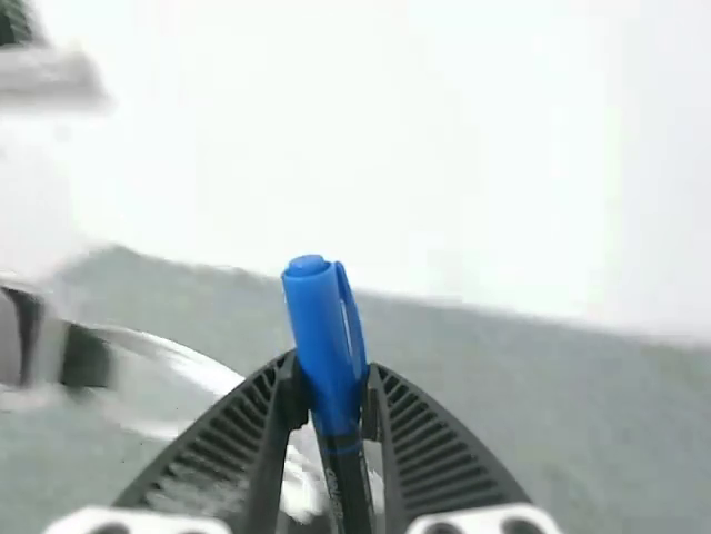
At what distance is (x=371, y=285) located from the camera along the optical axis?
56.4 centimetres

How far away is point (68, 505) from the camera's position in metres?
0.376

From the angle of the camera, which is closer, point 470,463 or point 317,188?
point 470,463

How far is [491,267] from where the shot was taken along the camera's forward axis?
507mm

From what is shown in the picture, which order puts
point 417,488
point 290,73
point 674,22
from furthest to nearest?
point 290,73 > point 674,22 > point 417,488

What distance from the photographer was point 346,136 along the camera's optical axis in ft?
1.631

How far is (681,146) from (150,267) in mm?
598

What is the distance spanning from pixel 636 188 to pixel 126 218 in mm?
604

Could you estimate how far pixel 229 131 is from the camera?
546 millimetres

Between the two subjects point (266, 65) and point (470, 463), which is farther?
point (266, 65)

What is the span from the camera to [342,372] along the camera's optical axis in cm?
12.1

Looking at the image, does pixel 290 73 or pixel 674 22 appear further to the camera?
pixel 290 73

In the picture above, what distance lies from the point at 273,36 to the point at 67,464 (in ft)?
1.363

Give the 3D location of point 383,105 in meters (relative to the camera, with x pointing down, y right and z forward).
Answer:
(-0.151, 0.016, 0.468)

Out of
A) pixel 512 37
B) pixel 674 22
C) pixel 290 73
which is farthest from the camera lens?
pixel 290 73

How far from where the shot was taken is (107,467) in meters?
0.402

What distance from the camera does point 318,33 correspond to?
1.505 feet

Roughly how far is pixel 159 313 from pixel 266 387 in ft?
1.672

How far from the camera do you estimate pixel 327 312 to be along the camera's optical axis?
0.378 feet

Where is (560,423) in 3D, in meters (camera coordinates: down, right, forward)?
(0.120, 0.150, 0.388)

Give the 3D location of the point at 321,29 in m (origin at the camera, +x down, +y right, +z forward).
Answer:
(-0.216, -0.041, 0.456)

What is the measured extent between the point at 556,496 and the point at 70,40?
2.144 feet

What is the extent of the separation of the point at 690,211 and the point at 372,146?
280 mm
